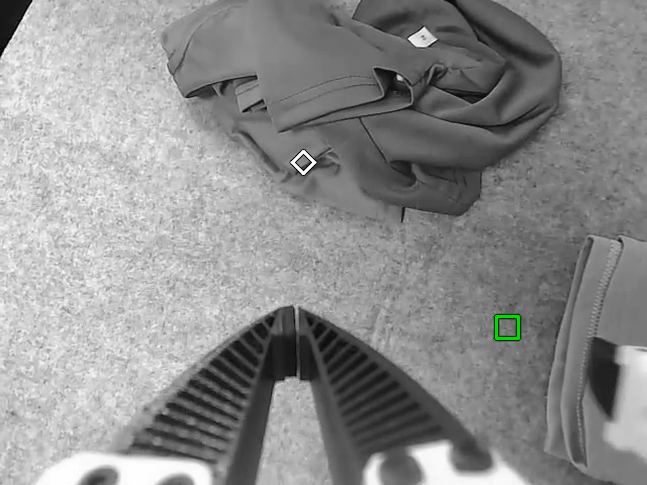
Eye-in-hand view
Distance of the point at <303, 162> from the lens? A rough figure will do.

around 304 mm

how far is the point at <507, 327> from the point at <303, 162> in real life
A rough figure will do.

around 169 mm

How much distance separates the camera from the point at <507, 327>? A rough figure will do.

around 290 mm

